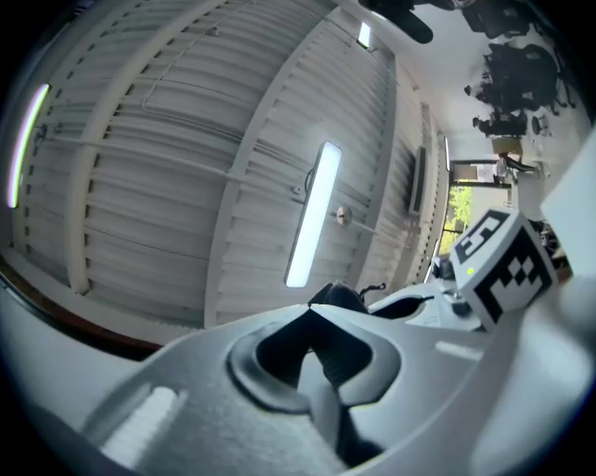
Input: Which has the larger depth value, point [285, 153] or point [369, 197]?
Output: point [369, 197]
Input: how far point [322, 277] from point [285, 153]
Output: about 1.40 meters
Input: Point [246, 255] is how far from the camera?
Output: about 1.19 meters
